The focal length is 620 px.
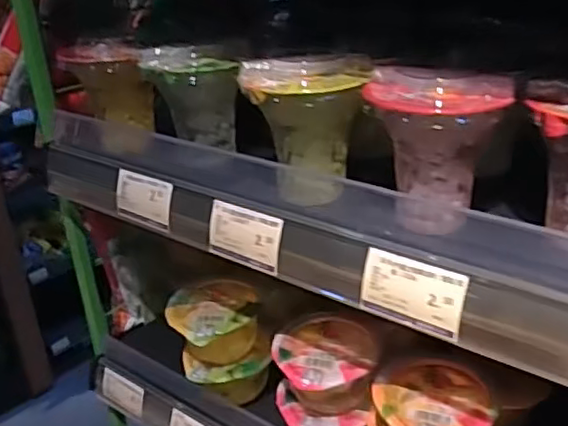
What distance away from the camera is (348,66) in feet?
1.35

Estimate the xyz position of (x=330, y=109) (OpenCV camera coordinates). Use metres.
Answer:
(0.032, -0.070, 0.418)

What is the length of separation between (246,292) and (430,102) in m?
0.30

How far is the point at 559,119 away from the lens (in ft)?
1.02

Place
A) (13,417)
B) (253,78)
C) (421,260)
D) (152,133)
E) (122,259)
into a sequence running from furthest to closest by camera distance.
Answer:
1. (13,417)
2. (122,259)
3. (152,133)
4. (253,78)
5. (421,260)

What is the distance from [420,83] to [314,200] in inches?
4.74

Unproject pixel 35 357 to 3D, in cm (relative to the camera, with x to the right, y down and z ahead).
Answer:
(-94.6, 55.2, 242.0)

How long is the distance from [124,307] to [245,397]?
0.23 metres

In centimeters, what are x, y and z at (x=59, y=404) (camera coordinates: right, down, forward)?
(-84.3, 72.2, 238.1)

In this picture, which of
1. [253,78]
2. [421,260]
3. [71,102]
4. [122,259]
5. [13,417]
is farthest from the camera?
[13,417]

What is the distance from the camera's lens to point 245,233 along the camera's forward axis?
0.45m

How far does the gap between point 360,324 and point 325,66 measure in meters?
0.23

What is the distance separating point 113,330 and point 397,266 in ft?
1.68

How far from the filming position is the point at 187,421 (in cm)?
62.3

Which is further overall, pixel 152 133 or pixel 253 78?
pixel 152 133

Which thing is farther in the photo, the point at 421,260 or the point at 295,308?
the point at 295,308

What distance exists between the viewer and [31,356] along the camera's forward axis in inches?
95.50

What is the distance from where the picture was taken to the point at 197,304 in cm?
58.2

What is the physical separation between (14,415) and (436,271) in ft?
7.63

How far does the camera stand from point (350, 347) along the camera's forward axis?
0.51 m

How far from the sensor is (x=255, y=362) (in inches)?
23.14

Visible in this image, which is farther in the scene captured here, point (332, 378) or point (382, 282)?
point (332, 378)

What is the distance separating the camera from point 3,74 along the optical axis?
636 millimetres
